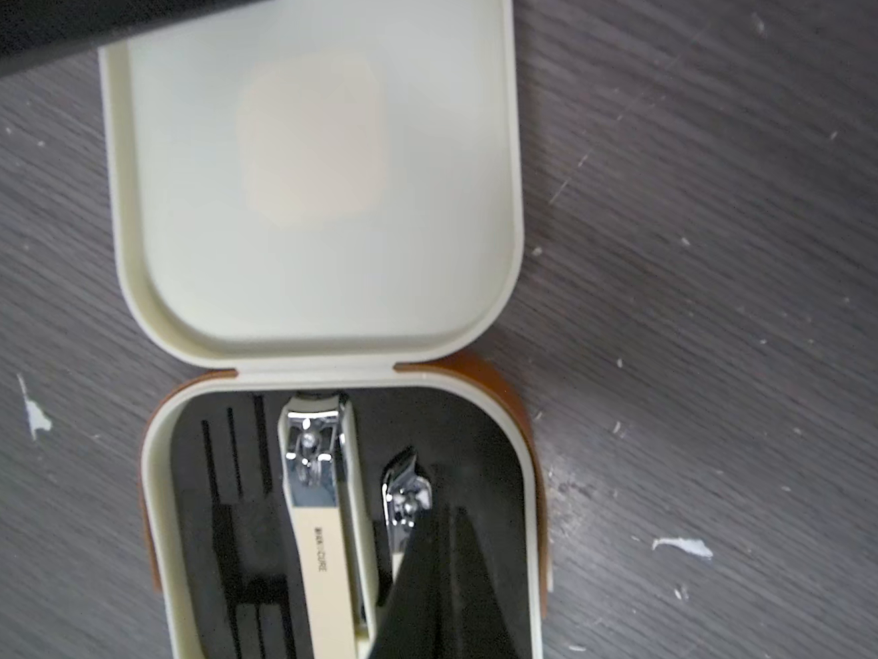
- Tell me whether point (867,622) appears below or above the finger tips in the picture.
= Below.
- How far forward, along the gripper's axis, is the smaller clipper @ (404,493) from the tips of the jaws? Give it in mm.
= 23
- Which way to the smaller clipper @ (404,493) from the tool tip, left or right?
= left
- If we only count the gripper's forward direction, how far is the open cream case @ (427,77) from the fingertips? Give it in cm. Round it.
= 6
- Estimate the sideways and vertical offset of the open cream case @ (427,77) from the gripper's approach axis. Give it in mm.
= 9 left, then 78 up
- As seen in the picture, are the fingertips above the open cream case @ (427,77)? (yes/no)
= No.
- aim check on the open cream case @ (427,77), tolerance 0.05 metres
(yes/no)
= No.
